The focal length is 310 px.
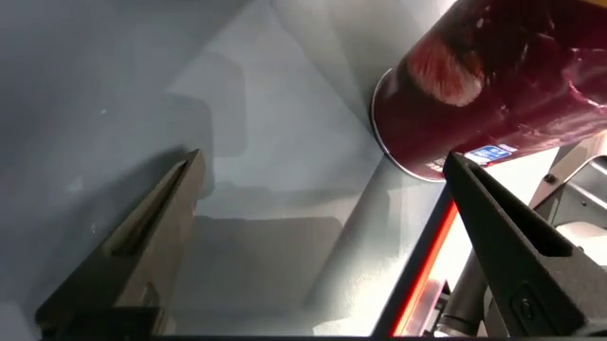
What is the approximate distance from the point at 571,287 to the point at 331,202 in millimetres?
96

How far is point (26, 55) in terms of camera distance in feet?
0.402

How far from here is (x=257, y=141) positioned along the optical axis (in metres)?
0.147

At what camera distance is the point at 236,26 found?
0.153 meters

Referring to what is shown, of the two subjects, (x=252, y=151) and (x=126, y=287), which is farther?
(x=252, y=151)

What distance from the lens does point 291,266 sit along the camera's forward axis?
0.142 meters

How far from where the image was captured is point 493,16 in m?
0.096

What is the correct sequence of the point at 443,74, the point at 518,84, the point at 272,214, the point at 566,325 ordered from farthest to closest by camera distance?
the point at 272,214
the point at 443,74
the point at 518,84
the point at 566,325

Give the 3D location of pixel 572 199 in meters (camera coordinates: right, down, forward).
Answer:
(0.286, 0.023, 0.328)

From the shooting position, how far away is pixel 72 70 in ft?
0.415

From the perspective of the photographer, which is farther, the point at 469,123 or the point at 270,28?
the point at 270,28

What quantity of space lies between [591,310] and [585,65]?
0.203 ft

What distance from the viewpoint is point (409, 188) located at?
0.543ft

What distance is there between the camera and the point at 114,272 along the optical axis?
0.239 feet

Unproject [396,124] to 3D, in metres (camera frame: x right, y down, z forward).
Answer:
(0.046, -0.026, 0.153)

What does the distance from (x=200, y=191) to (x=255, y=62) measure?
0.069m

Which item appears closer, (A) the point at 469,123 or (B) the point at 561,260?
(B) the point at 561,260

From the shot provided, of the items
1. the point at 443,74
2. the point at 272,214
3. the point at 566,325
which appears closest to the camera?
the point at 566,325

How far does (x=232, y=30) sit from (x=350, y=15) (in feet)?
0.229

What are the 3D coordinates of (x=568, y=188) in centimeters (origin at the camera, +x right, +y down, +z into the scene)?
(28.7, 1.2, 33.3)

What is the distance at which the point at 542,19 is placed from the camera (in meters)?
0.087

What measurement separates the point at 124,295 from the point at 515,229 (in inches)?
4.03
